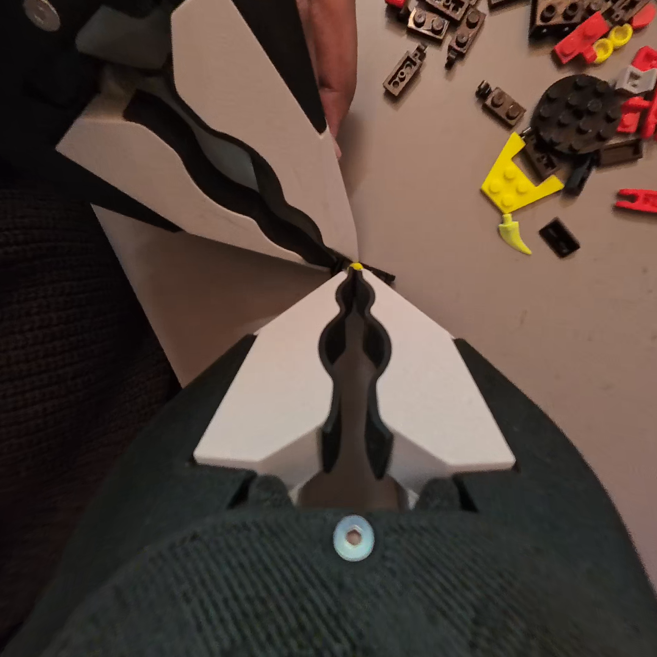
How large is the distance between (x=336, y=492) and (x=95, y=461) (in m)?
0.119

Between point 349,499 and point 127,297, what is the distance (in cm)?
15.9

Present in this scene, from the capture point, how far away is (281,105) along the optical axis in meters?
0.090

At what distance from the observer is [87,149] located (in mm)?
98

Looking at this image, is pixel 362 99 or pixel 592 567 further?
pixel 362 99

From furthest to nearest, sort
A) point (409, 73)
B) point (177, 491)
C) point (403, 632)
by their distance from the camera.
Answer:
point (409, 73), point (177, 491), point (403, 632)

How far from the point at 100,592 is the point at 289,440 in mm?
32

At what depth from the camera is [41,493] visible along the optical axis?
0.555ft

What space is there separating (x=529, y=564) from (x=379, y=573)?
0.82 inches

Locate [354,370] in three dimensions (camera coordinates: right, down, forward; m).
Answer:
(0.014, 0.020, 0.175)

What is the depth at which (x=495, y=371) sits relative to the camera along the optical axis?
82 mm

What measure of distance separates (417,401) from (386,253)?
0.319ft

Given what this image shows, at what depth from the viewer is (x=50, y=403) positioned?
6.19 inches

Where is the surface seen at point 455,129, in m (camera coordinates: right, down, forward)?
(0.056, -0.088, 0.138)

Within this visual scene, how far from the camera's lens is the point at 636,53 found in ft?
0.381

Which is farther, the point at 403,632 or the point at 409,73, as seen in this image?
the point at 409,73

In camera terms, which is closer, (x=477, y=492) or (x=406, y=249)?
(x=477, y=492)

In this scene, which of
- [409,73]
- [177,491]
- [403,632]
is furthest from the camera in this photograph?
[409,73]

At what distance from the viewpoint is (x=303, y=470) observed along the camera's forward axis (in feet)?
0.242

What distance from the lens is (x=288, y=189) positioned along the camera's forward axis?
0.111 meters

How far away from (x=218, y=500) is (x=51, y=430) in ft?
0.461

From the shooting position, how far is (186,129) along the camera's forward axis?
4.16 inches

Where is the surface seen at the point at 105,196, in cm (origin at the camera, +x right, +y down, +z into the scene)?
(-6.9, -4.2, 11.0)
